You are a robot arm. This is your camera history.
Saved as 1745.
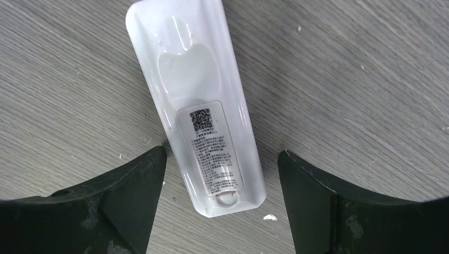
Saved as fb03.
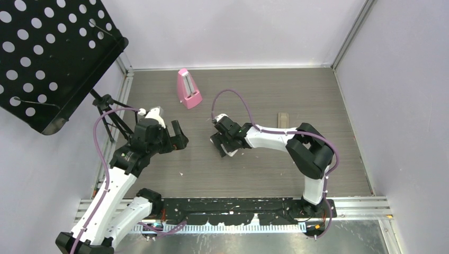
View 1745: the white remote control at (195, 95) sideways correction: left 1.2 cm
